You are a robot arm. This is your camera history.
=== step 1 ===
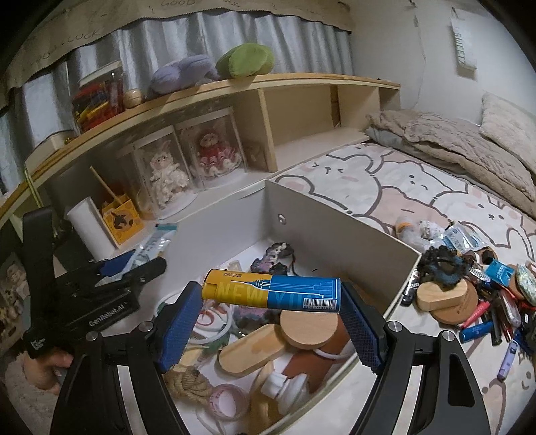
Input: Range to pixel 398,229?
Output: ~12.8 inches
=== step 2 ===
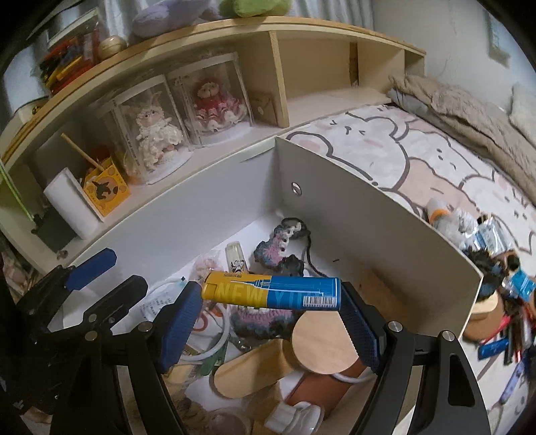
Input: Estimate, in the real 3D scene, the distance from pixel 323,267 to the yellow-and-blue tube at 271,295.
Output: ~5.9 inches
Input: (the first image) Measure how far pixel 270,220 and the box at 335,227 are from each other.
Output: ~5.8 inches
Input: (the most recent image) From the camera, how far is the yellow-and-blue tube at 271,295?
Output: ~4.1 inches
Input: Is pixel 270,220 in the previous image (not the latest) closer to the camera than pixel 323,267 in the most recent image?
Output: No
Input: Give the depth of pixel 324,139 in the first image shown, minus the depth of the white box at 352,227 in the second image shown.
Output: 23.7 inches
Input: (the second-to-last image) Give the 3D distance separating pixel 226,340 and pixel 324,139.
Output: ~33.1 inches
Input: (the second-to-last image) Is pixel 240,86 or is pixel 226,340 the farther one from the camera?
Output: Pixel 240,86
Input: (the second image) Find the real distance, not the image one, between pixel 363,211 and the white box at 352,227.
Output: ~1.2 inches
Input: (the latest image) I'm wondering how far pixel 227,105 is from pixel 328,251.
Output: ~16.4 inches
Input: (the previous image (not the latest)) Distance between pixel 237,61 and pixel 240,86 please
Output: ~2.6 inches
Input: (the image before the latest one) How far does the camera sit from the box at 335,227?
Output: ~10.2 inches
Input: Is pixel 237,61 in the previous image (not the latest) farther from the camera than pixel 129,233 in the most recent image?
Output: Yes
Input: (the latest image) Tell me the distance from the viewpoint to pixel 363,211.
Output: ~7.3 inches
